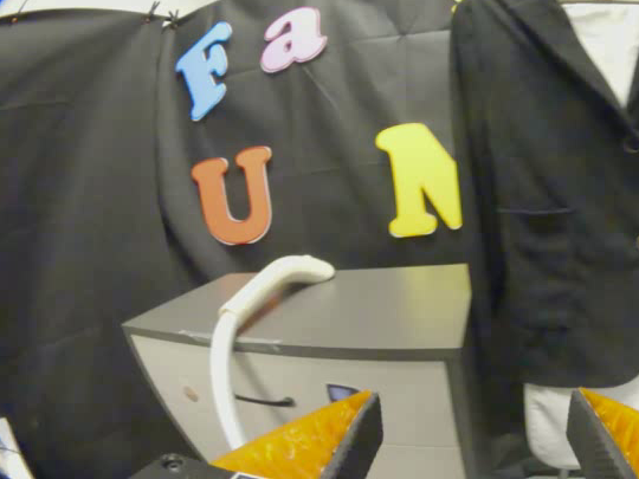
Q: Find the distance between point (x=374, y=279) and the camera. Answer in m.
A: It's 0.63 m away.
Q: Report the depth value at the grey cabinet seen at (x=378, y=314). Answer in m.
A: It's 0.47 m away.
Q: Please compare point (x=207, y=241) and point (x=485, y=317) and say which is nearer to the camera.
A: Point (x=485, y=317) is nearer the lens.
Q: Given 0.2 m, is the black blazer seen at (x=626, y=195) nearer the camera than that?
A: no
